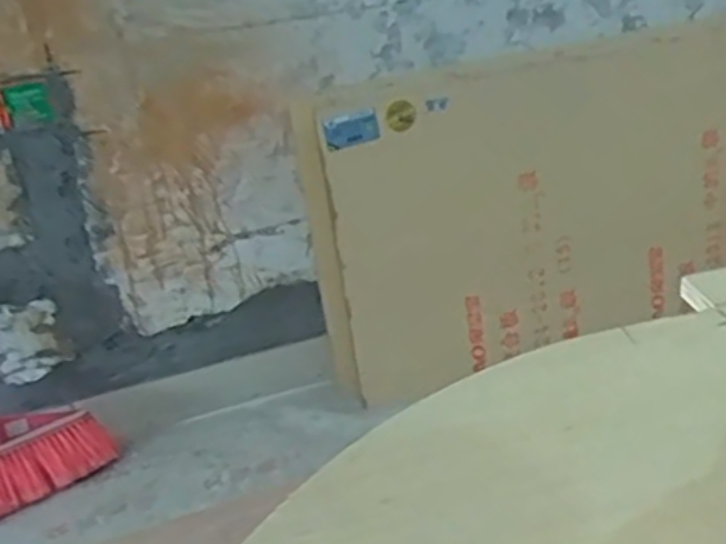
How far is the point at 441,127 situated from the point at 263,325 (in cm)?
51.7

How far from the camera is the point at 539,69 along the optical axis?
1.70 meters

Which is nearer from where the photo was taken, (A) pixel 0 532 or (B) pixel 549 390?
(B) pixel 549 390

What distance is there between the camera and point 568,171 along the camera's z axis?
1.73 meters

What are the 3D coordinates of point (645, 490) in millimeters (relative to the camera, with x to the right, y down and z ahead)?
(132, 102, 401)

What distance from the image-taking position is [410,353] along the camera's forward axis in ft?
5.62

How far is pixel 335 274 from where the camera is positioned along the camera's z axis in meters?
1.63

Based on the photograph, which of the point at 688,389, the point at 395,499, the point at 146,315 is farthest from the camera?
the point at 146,315

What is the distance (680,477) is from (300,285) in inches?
53.71

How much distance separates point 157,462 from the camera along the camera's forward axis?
5.321ft

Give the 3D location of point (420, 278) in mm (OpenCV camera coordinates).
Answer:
(111, 13, 1682)

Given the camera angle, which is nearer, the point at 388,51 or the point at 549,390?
the point at 549,390

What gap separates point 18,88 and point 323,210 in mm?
540

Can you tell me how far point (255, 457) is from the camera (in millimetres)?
1634

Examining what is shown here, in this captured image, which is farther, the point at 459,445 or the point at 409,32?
the point at 409,32

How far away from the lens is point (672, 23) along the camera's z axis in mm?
1766

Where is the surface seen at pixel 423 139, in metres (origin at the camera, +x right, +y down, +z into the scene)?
(0.111, -0.243, 1.602)

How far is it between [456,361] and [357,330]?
0.23 m

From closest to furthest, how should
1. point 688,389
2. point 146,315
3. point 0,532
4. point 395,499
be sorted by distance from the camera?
point 395,499, point 688,389, point 0,532, point 146,315

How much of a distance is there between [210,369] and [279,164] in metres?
0.42

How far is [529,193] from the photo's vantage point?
5.621 feet

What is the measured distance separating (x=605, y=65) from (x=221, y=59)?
2.509ft

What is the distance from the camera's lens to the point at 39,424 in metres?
1.56
